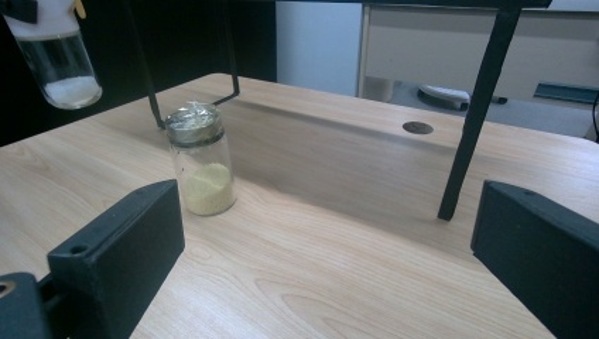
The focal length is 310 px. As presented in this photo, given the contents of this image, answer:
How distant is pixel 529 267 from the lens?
7.6 centimetres

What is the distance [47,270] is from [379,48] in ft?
5.732

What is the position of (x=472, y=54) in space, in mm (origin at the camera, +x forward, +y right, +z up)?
(1455, 824, 551)

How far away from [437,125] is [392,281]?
0.411 m

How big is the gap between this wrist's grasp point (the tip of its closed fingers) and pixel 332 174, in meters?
0.358

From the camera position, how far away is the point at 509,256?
81 millimetres

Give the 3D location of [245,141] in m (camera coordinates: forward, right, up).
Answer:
(0.570, -0.100, 0.052)

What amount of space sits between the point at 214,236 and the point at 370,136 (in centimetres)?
34.8

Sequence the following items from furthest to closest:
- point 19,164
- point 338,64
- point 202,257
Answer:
point 338,64, point 19,164, point 202,257

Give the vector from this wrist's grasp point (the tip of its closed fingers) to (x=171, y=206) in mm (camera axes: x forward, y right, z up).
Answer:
(-27, -44, -4)

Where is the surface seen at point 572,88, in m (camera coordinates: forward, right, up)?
(1.305, 1.167, 0.349)

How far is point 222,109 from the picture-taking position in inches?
28.12

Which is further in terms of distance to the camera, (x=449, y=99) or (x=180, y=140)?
(x=449, y=99)

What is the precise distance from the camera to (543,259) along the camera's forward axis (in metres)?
0.072

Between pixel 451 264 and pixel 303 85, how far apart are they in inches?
73.94

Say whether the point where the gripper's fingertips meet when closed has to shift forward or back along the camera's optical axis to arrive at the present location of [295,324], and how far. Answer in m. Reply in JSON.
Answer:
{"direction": "forward", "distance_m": 0.155}

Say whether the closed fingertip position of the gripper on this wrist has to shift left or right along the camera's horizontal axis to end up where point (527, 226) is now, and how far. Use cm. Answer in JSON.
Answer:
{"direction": "right", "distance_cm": 4.7}

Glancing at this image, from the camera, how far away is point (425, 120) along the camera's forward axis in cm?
63.0

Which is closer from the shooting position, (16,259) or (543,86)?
(16,259)

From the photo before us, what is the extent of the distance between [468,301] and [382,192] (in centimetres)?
17.5

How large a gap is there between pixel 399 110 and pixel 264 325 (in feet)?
1.802

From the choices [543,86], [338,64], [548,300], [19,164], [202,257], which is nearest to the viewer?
[548,300]

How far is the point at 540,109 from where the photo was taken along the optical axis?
5.605 ft

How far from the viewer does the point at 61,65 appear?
1.334ft

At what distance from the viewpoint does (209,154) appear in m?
0.364

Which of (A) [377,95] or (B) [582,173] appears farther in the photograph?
(A) [377,95]

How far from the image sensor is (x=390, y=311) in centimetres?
27.5
